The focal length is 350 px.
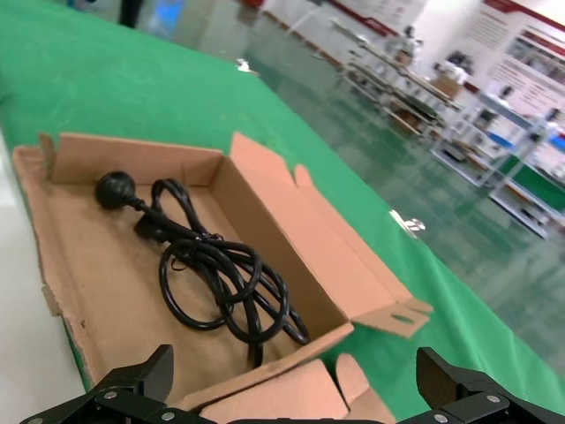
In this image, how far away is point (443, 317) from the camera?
0.487 meters

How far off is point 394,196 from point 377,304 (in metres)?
3.123

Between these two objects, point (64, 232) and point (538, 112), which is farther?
point (538, 112)

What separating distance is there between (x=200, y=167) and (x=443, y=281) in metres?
0.439

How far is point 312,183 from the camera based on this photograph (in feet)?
2.033

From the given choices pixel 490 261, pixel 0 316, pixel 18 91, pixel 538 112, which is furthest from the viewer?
pixel 538 112

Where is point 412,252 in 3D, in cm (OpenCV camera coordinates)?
(22.5, 6.8, 60.4)

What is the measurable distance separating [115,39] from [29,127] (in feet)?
1.292

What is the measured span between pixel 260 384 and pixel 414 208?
11.175 feet

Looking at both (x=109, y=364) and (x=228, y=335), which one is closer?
(x=109, y=364)

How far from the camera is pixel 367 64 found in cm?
603.9

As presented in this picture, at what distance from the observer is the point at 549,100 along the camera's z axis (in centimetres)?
481.5

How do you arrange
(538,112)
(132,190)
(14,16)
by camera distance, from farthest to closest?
(538,112), (14,16), (132,190)

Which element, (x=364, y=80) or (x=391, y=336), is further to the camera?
(x=364, y=80)

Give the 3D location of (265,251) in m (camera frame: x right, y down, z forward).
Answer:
(-0.020, 0.041, 0.375)

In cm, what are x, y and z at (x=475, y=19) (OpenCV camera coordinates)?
(293.6, -297.0, 524.6)

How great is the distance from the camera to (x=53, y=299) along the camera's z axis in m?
0.203

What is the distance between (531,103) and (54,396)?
6.227 meters

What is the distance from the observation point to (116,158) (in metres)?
0.338

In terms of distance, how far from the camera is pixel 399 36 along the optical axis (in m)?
5.716

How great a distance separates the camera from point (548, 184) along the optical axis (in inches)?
174.43

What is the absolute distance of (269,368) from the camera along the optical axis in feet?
0.745

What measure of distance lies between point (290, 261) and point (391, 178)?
11.839 ft
